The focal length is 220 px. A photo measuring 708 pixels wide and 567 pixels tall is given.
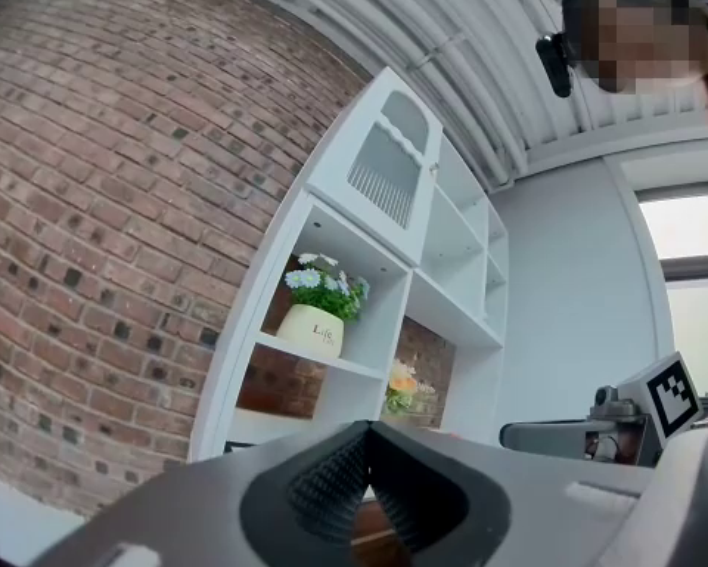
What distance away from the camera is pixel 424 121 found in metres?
0.666

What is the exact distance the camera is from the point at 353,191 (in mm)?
420

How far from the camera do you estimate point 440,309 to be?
0.679m

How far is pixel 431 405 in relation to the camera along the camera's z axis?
3.217ft

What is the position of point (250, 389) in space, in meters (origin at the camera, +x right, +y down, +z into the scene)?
(-0.283, 0.276, 0.527)

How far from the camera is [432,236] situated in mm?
861

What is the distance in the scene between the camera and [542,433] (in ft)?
0.424

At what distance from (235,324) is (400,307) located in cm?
32.2

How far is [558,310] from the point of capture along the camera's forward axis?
0.969m

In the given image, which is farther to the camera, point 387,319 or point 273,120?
point 273,120

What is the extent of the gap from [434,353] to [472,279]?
1.456 ft

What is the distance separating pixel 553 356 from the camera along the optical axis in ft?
2.896

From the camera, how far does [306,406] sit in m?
0.610

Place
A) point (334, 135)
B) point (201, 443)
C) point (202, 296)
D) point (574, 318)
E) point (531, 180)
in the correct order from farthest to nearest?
point (531, 180) → point (574, 318) → point (202, 296) → point (334, 135) → point (201, 443)

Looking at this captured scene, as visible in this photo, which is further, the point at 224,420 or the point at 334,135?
the point at 334,135

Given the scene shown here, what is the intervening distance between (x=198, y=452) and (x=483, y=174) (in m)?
1.992

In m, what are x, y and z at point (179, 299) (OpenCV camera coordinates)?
(-0.427, 0.027, 0.470)

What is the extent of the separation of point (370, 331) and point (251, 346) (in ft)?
0.917

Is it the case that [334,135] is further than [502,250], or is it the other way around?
[502,250]

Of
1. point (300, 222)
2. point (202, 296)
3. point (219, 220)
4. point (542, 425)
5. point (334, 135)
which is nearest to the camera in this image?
point (542, 425)

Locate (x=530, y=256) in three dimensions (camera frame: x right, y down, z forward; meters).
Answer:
(1.162, -0.213, 1.242)

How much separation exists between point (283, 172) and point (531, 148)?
1968 millimetres

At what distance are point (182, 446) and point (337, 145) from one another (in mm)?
778
